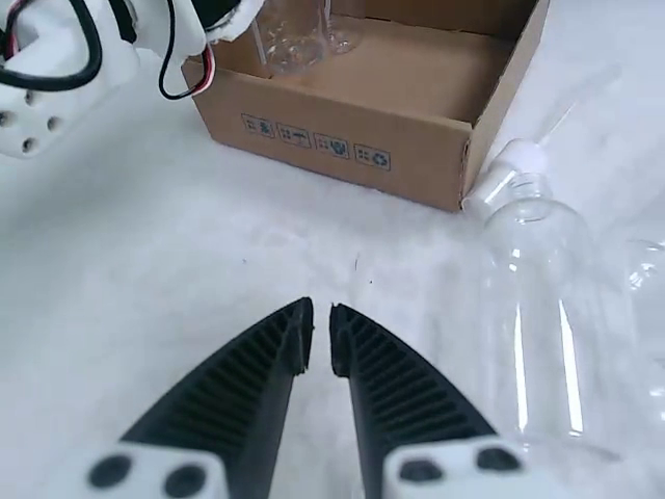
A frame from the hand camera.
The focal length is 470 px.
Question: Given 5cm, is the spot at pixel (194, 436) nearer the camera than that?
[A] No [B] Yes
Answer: A

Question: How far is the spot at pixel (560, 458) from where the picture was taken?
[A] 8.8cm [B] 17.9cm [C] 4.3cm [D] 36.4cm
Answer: B

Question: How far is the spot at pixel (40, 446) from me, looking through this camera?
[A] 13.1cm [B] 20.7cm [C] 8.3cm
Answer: B

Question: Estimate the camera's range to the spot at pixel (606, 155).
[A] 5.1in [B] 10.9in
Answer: B

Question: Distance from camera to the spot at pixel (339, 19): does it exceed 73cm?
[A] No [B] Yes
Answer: A

